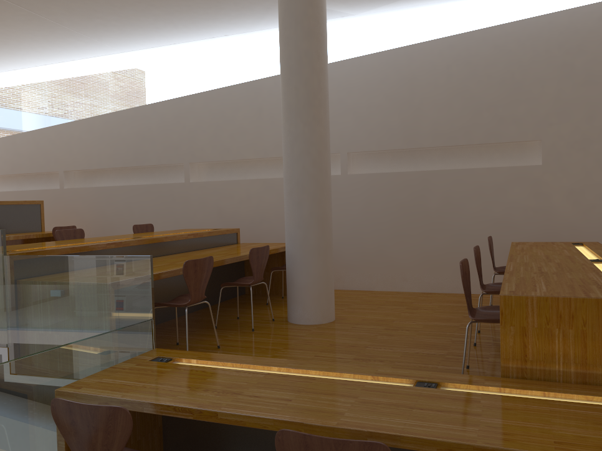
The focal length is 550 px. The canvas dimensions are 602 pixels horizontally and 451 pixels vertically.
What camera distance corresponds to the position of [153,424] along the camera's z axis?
3130mm

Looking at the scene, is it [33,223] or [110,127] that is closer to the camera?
[33,223]

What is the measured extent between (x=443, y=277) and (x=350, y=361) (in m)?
2.88

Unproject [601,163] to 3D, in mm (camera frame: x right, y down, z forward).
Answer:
(3030, -625, 5583)

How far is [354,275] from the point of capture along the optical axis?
21.7 ft

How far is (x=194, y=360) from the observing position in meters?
2.97

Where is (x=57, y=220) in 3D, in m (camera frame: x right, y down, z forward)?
(-3.66, -0.08, 8.28)

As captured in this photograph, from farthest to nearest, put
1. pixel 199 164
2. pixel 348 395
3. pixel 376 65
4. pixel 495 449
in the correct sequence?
pixel 199 164, pixel 376 65, pixel 348 395, pixel 495 449

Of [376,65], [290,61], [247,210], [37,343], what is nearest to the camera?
[37,343]

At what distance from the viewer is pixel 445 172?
20.2 ft

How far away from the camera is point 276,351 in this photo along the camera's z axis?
3.95 metres

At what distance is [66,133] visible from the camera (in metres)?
8.13

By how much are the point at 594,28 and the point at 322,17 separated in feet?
9.40

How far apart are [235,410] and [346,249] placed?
4.50 meters

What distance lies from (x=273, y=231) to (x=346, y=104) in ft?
5.88

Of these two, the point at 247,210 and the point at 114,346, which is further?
the point at 247,210

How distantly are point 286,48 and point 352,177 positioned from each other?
85.0 inches

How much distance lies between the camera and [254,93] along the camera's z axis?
697cm

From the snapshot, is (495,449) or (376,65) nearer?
(495,449)

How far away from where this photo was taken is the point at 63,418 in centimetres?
214

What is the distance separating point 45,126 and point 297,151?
214 inches

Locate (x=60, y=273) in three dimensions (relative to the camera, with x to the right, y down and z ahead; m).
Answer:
(-1.49, 0.30, 3.43)

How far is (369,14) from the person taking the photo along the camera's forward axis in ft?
21.1
